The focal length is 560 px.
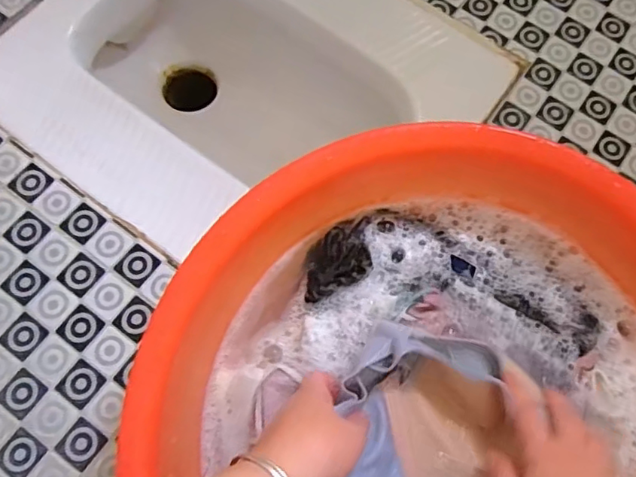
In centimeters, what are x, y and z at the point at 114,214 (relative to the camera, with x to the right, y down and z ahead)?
(-20.0, -2.6, 57.7)

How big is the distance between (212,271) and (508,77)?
401 mm

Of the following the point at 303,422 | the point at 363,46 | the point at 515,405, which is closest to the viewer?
the point at 303,422

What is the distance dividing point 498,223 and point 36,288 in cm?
43.8

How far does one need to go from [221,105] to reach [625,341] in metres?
0.59

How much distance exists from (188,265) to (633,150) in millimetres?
479

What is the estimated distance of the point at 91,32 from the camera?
66.0cm

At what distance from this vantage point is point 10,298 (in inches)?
22.00

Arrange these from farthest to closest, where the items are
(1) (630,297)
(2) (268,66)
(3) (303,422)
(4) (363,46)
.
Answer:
(2) (268,66) > (4) (363,46) > (1) (630,297) > (3) (303,422)

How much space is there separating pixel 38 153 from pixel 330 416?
41.7cm

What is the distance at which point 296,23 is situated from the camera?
730mm

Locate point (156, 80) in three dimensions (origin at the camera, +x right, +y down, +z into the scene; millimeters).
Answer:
(-218, -219, 777)

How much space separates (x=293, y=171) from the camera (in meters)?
0.43

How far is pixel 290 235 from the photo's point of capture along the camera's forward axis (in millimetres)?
481

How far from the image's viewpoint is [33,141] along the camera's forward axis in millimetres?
603

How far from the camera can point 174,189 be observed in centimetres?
57.9

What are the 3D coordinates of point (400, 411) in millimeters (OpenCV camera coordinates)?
(69, 139, 458)

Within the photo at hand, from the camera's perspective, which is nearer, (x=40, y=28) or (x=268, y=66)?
(x=40, y=28)

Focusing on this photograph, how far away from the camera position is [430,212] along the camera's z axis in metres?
0.51

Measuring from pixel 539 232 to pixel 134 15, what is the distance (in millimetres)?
551

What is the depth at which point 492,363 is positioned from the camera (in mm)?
463

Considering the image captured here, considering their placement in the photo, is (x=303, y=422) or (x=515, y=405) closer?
(x=303, y=422)
